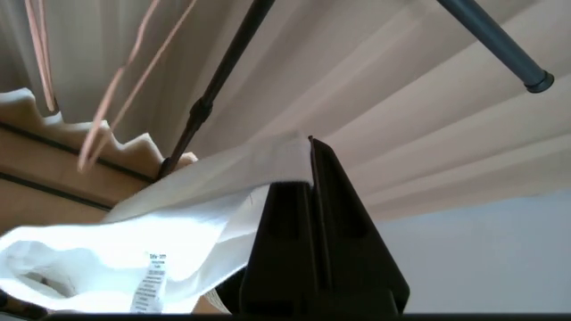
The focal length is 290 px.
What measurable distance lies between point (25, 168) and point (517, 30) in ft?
4.681

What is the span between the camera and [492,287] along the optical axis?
2.918 feet

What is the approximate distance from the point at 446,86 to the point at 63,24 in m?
0.879

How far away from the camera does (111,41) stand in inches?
28.04

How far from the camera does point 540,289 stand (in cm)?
79.2

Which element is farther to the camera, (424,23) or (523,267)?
(523,267)

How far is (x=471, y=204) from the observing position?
3.380 feet

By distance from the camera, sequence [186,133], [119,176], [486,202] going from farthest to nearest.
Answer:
[119,176], [486,202], [186,133]

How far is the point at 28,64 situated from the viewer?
80.1 cm

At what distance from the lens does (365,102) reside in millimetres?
714

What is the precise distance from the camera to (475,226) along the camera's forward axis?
3.291 ft

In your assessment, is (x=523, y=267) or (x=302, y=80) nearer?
(x=302, y=80)

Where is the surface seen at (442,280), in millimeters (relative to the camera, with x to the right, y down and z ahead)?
(565, 423, 1027)

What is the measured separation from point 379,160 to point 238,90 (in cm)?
49.8

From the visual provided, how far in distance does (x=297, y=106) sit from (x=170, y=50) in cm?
36.5

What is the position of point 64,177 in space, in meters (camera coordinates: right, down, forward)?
(-0.813, 0.061, 1.067)

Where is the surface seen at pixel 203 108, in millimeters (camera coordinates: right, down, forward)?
(-138, -92, 502)

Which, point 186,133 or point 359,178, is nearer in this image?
point 186,133

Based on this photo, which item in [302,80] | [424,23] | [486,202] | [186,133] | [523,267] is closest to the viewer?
[424,23]

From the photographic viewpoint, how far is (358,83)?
683 mm

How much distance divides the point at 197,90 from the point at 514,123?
78.4 cm

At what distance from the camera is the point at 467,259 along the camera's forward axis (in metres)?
0.979

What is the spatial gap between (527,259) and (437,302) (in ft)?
1.052
